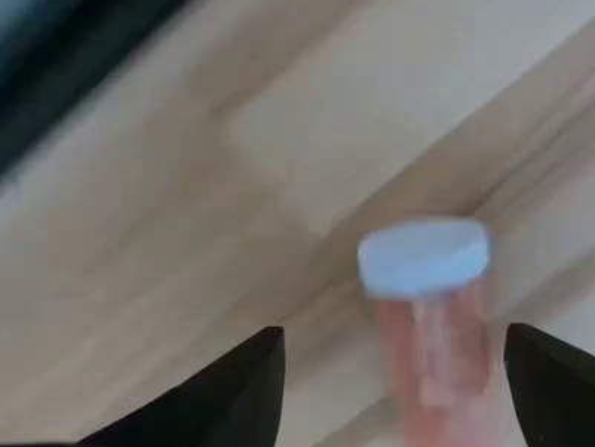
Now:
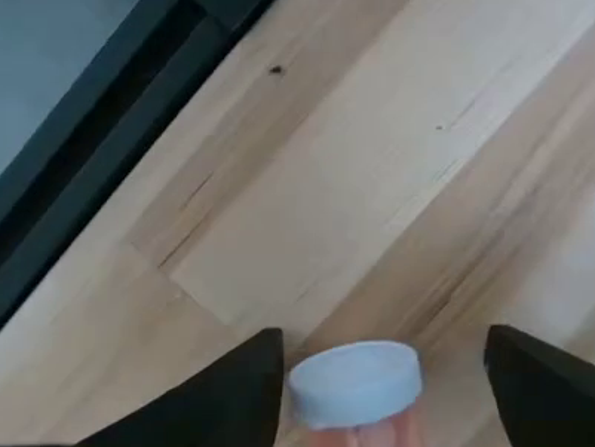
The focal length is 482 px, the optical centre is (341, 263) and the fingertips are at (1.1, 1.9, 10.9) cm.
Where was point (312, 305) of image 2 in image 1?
[370, 174]
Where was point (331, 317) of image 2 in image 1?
[386, 187]
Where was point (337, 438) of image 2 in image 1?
[403, 307]
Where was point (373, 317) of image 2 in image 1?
[432, 186]
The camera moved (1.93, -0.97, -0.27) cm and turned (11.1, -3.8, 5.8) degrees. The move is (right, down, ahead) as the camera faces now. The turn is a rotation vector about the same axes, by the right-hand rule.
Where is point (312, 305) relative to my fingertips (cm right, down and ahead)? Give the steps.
In image 1: (370, 174)
Lens distortion: small
With the camera's turn undone = (370, 174) rotated by (-11.1, 3.8, -5.8) degrees = (397, 264)
Parallax in x = 397 - 312 = 85 px
Pixels from centre = 397 - 341 = 56 px
Depth = (focal length * move right - pixels from centre * move ahead) / parallax = (482 * 1.93 - 56 * (-0.27)) / 85 = (930.26 - (-15.12)) / 85 = 945.38 / 85 = 11.1 cm
Right of the camera = (x - centre x) * depth / focal length = (312 - 341) * 11.1 / 482 = -0.7 cm
Down from the camera = (y - centre y) * depth / focal length = (305 - 263) * 11.1 / 482 = 1.0 cm
From the fingertips = (right, down, depth) - fingertips = (-0.7, 1.0, 11.1) - (1.1, 1.9, 10.9) = (-1.8, -0.9, 0.2) cm
Between the fingers? yes
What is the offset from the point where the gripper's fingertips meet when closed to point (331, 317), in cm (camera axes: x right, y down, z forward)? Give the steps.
In image 1: (386, 187)
Lens distortion: small
With the camera's turn undone = (386, 187) rotated by (-11.1, 3.8, -5.8) degrees = (415, 275)
Parallax in x = 415 - 331 = 84 px
Pixels from centre = 415 - 341 = 74 px
Depth = (focal length * move right - pixels from centre * move ahead) / parallax = (482 * 1.93 - 74 * (-0.27)) / 84 = (930.26 - (-19.98)) / 84 = 950.24 / 84 = 11.3 cm
Right of the camera = (x - centre x) * depth / focal length = (331 - 341) * 11.3 / 482 = -0.2 cm
Down from the camera = (y - centre y) * depth / focal length = (317 - 263) * 11.3 / 482 = 1.3 cm
From the fingertips = (right, down, depth) - fingertips = (-0.2, 1.3, 11.3) - (1.1, 1.9, 10.9) = (-1.3, -0.6, 0.4) cm
Between the fingers? maybe
